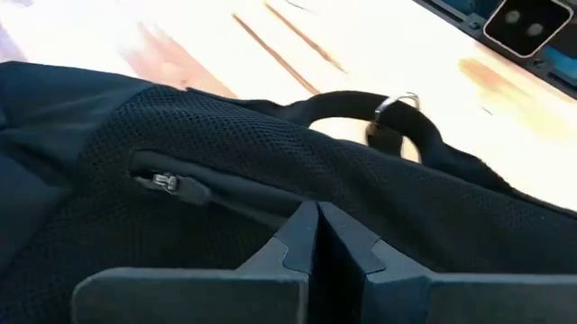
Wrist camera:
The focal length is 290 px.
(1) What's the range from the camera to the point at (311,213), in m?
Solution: 0.091
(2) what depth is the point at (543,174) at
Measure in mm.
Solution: 206
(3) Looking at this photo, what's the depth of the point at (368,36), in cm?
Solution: 26.3
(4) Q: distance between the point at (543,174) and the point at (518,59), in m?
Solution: 0.105
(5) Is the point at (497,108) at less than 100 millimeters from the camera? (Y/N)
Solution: N
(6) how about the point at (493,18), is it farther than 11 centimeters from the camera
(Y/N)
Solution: Y
